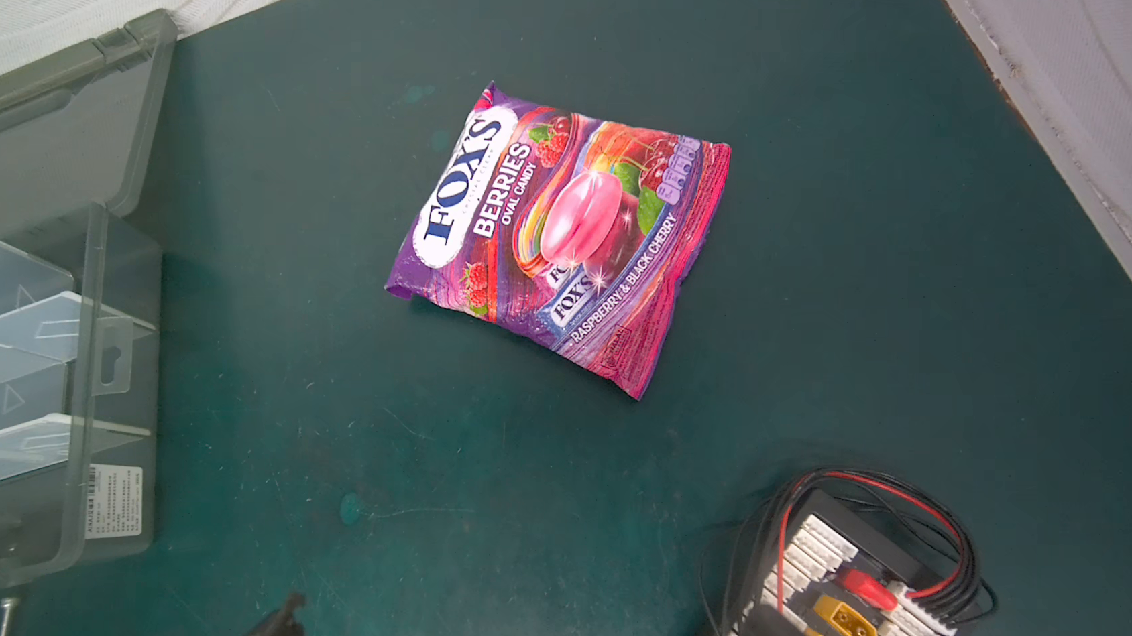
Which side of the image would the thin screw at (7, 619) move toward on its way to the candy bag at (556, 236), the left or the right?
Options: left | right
right
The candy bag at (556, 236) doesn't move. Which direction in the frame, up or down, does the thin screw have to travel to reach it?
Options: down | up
up
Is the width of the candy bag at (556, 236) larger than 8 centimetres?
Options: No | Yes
Yes
